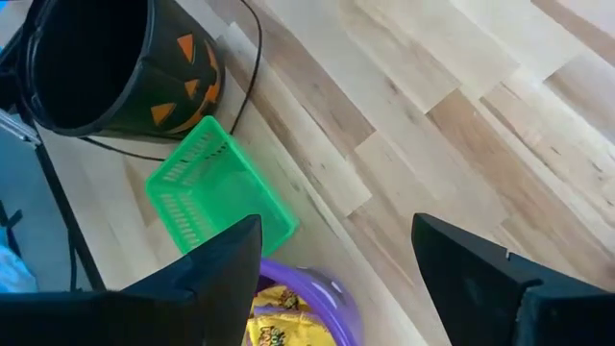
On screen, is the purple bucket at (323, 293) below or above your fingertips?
below
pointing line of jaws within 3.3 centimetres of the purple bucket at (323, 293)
no
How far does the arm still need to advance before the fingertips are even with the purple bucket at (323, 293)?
about 5.4 centimetres
